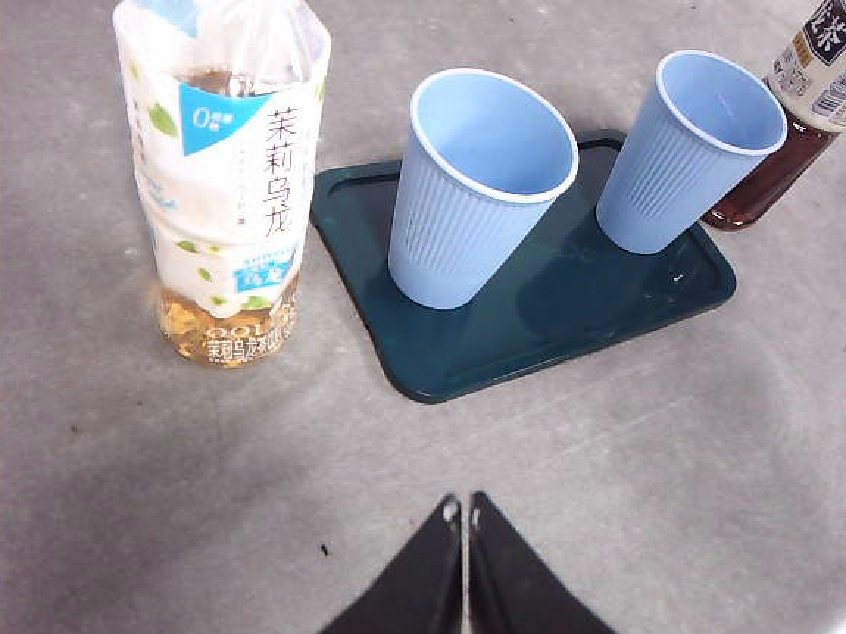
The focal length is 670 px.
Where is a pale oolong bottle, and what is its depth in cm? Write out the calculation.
Position in the image: (225, 177)
Opposite edges: (136, 184), (312, 184)
Size in pixels = 312 - 136 = 176 px
True size ≈ 6.1 cm
Distance = focal length * true size / size in pixels = 670 * 6.1 / 176 = 23.2 cm
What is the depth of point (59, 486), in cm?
28.1
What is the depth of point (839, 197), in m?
0.575
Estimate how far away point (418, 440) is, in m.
0.341
